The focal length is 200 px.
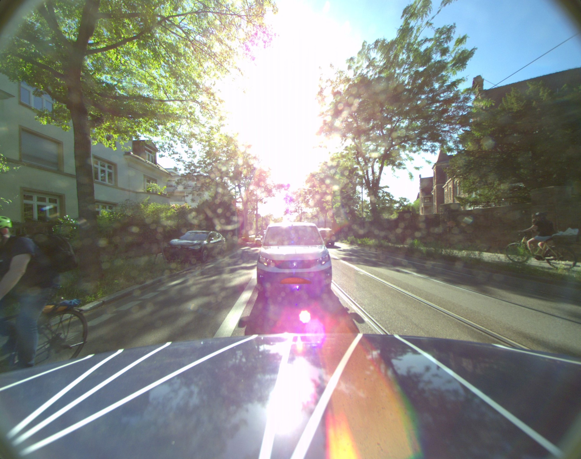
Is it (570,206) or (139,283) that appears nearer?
(139,283)

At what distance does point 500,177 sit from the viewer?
12.2m

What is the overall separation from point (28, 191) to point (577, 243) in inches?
885

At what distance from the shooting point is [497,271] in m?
6.79

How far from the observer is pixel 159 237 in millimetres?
13590

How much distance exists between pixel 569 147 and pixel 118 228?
22.6 meters

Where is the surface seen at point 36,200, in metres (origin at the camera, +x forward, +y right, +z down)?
(11.18, -14.01, -1.70)

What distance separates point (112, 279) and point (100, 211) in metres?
13.5

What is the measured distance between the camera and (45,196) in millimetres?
11543

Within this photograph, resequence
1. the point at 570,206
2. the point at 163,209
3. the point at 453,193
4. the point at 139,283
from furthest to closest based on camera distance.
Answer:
the point at 453,193 > the point at 163,209 > the point at 570,206 > the point at 139,283

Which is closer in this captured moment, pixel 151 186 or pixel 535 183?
pixel 535 183

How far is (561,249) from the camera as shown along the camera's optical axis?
20.2ft

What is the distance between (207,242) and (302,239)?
21.9 feet

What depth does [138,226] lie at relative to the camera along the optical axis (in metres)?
11.7

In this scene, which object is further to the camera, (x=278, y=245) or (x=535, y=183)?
(x=535, y=183)

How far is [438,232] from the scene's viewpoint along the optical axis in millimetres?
13566

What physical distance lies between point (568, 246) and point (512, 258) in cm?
149

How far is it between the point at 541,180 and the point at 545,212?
25.0ft

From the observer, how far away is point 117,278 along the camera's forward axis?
19.0 feet

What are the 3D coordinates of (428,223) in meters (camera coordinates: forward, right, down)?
(14.46, 9.69, -0.57)

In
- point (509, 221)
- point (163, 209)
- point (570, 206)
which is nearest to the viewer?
point (570, 206)

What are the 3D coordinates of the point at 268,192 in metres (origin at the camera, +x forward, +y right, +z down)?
(38.61, -4.29, -7.42)

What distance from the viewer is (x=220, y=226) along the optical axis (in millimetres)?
27470
